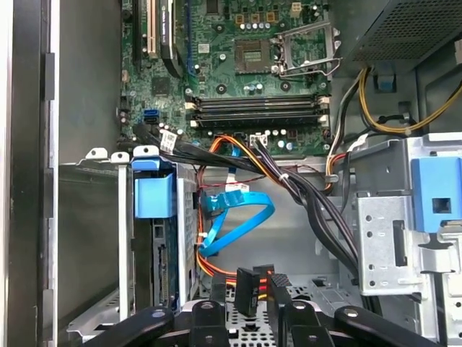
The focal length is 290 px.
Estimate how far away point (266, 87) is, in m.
0.33
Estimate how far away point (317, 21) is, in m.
0.34
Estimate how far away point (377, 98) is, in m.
0.34
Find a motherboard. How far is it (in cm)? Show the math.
Location: (214, 68)
Opposite edges: (122, 73), (329, 79)
Apparent size = √((329 − 122)² + (79 − 73)²) = 207 px
Real size ≈ 24.2 cm
Distance from the camera = focal length × real size / apparent size = 290 × 24.2 / 207 = 33.9 cm
